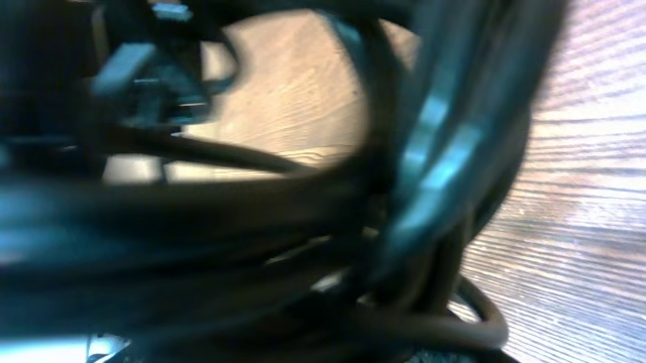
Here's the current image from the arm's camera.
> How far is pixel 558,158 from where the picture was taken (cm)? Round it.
That's 21 centimetres.
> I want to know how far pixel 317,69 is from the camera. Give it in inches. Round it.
That's 19 inches.
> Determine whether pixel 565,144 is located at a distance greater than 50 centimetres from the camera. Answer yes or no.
no
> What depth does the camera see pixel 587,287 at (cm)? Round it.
I'd estimate 19 centimetres.
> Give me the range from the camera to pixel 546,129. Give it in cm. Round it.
Depth: 22 centimetres.
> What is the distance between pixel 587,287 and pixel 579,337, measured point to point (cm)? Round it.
About 3 centimetres.
